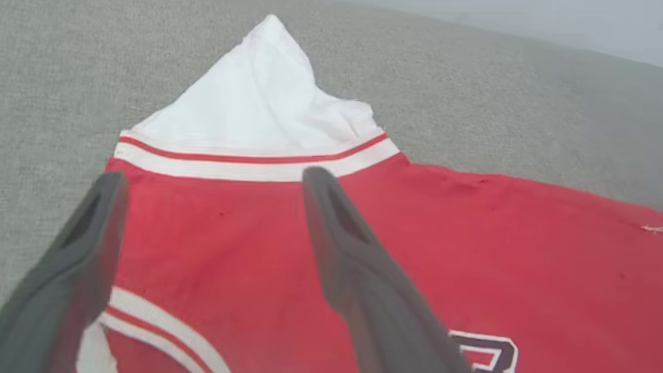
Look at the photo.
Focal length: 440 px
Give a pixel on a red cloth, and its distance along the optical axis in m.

(474, 237), 0.291 meters

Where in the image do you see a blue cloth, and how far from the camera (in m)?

No blue cloth in view, so I can't say.

